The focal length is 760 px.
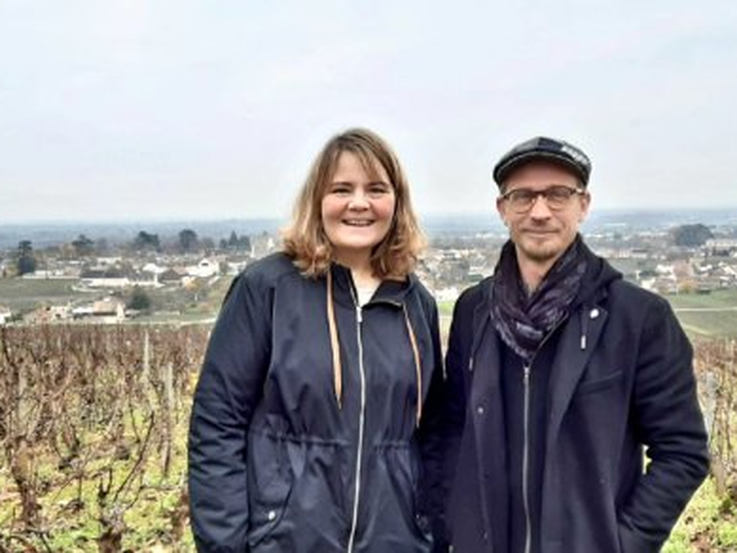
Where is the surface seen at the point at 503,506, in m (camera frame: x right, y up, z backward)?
(0.34, -0.58, -1.90)

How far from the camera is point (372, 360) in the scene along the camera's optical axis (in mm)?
1916

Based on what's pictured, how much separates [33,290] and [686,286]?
3540 centimetres

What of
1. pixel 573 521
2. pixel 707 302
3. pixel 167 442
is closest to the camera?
pixel 573 521

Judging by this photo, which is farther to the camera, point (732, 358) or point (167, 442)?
point (732, 358)

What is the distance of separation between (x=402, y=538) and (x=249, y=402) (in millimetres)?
526

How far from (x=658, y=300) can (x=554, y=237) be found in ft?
0.93

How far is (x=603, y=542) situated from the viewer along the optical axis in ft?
5.92

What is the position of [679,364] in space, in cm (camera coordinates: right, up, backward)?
(73, -21, -179)

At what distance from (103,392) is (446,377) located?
8.28 metres

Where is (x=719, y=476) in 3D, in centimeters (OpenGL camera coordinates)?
(332, -189, -721)

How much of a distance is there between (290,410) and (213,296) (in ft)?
115

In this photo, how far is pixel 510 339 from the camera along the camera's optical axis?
1.88m

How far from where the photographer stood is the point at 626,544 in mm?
1829

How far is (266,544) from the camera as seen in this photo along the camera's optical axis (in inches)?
73.4

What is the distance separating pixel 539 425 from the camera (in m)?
1.85

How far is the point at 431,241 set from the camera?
7.39ft

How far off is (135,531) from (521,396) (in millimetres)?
4725

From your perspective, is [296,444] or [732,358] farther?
[732,358]

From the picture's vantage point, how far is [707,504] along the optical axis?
22.8ft

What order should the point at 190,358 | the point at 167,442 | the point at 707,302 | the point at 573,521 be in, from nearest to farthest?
the point at 573,521
the point at 167,442
the point at 190,358
the point at 707,302

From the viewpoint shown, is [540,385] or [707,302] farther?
[707,302]

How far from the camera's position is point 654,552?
189 centimetres
